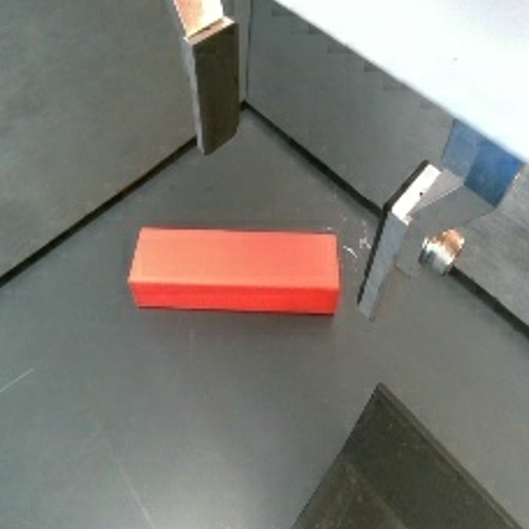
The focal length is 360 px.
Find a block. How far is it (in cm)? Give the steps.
Position in the image: (172, 267)
Endpoints: (131, 267), (337, 273)
Apparent size = sqrt((337 - 131)^2 + (273 - 267)^2) = 206 px
Actual size: about 14.9 cm
Depth = focal length * actual size / apparent size = 360 * 14.9 / 206 = 26.0 cm
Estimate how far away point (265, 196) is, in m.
0.334
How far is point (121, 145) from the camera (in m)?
0.324
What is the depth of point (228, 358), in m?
0.258
